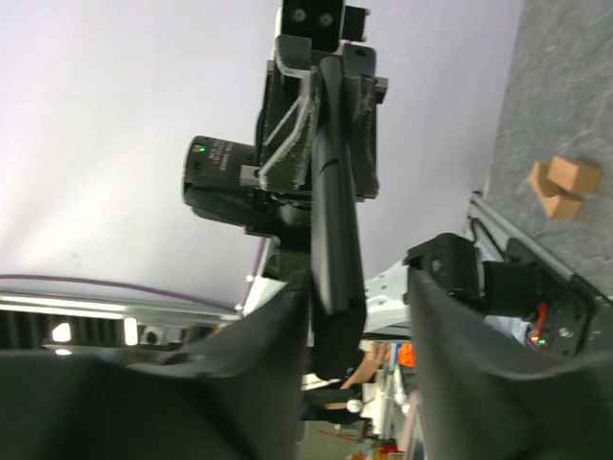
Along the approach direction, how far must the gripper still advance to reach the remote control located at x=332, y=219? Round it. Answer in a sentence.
To be level with the remote control located at x=332, y=219, the gripper must still advance 1 cm.

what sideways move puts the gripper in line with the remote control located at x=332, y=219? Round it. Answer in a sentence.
The lateral move that lines the hand up with the remote control located at x=332, y=219 is 1 cm left.

